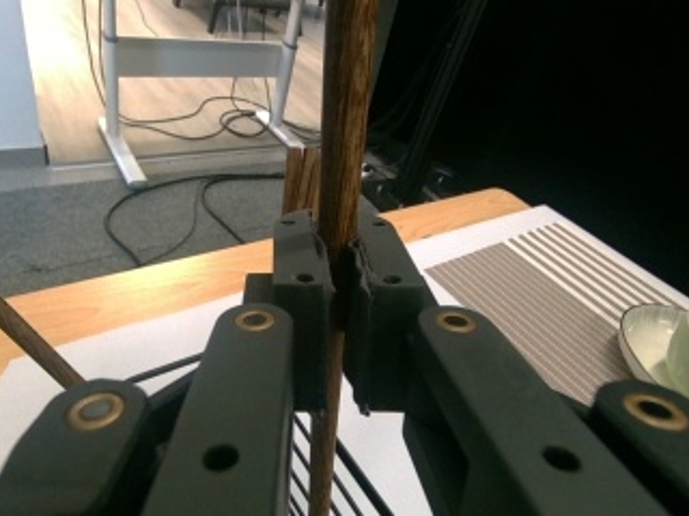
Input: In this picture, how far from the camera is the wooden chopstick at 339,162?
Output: 0.091 m.
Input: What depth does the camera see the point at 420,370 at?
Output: 0.082 m.
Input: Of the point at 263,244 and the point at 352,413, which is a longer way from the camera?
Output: The point at 263,244.
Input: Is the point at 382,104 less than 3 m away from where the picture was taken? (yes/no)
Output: Yes.
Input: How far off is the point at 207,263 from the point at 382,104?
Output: 1.652 m.
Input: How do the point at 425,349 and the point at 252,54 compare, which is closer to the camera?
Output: The point at 425,349.
